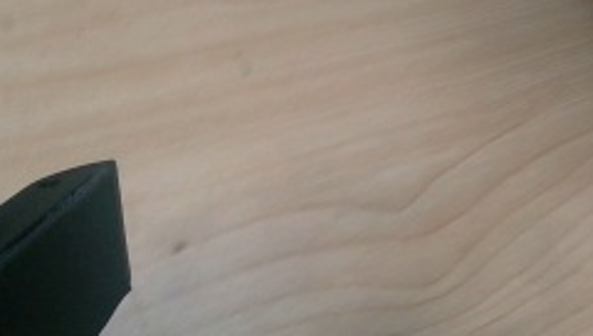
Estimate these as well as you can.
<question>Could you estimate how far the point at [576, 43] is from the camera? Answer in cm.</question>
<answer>Approx. 20.2 cm.</answer>
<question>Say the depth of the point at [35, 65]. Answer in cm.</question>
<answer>Approx. 19.8 cm.</answer>
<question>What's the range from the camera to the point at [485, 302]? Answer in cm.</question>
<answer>Approx. 14.8 cm.</answer>
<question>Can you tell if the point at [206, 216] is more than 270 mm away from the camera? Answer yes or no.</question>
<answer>No.</answer>
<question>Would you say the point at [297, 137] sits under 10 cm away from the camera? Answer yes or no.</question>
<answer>No.</answer>
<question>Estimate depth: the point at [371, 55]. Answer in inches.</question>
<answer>Approx. 7.8 in.</answer>
